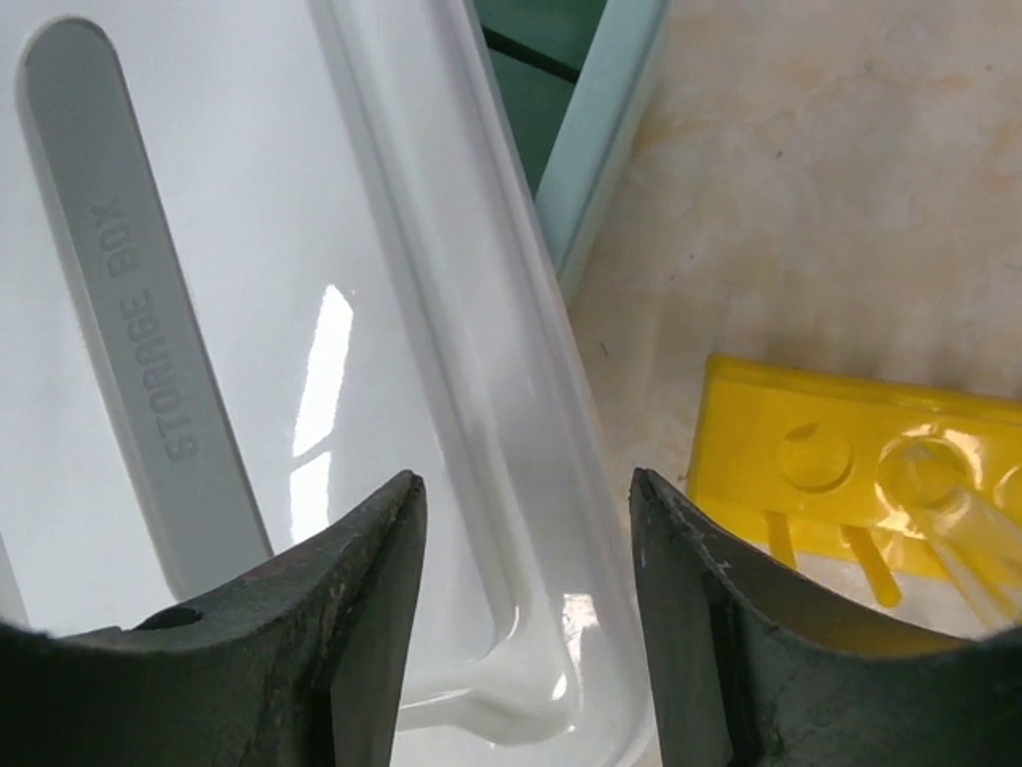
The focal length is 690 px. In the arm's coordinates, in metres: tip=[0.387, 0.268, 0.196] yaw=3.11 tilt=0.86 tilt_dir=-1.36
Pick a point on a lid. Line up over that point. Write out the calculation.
Lid: at (190, 182)
Going straight down, the gripper lands at: (545, 473)
Offset right in the picture ≈ -0.091 m
Offset up in the picture ≈ 0.071 m
Picture right, in the arm's axes = (cos(yaw), sin(yaw)) = (cos(3.11), sin(3.11)) = (-1.000, 0.032)
Picture up, in the arm's axes = (-sin(yaw), cos(yaw)) = (-0.032, -1.000)
Move = offset right × picture right + offset up × picture up = -0.091 × (-1.000, 0.032) + 0.071 × (-0.032, -1.000) = (0.089, -0.074) m
New position = tip + move = (0.387, 0.268) + (0.089, -0.074) = (0.476, 0.194) m
Length of the move = √(0.089² + (-0.074)²) = 0.116 m
Lined up before moving (within 0.02 m)? 0.116 ≥ 0.02, so no
